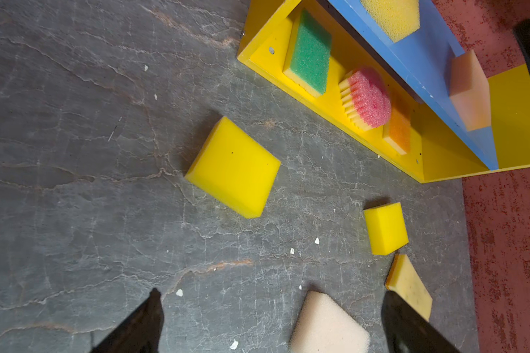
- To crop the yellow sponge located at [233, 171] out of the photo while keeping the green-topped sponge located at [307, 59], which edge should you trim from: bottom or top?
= bottom
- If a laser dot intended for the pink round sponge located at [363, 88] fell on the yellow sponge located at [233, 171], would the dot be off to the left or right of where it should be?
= left
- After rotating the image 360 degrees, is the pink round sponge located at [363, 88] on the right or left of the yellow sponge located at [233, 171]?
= right
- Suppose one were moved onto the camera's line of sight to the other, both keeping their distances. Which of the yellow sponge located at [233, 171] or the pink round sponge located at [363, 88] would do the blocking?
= the yellow sponge
